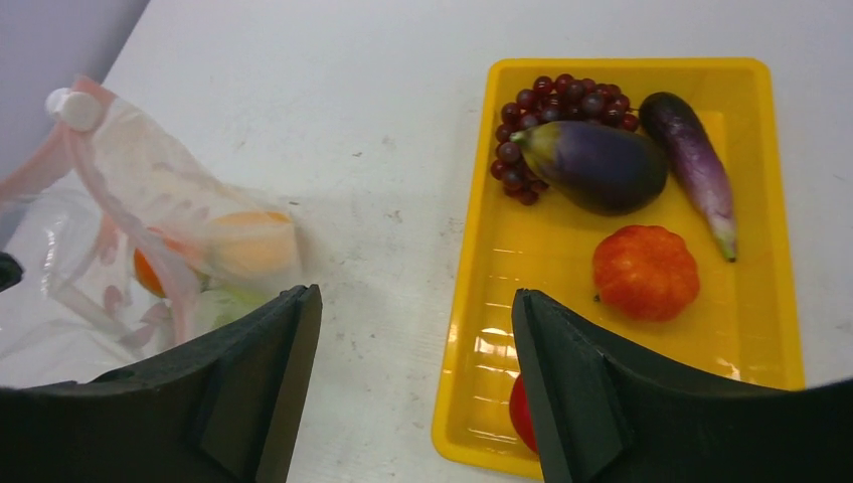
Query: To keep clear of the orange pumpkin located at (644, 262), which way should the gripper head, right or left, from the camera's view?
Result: left
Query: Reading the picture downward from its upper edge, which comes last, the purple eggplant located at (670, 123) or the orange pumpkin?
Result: the orange pumpkin
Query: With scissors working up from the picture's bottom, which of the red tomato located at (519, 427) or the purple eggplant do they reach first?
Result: the red tomato
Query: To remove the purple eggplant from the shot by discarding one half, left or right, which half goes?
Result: right
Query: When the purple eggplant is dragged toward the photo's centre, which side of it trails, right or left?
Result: right
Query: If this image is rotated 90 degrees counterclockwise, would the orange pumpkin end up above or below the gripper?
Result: above
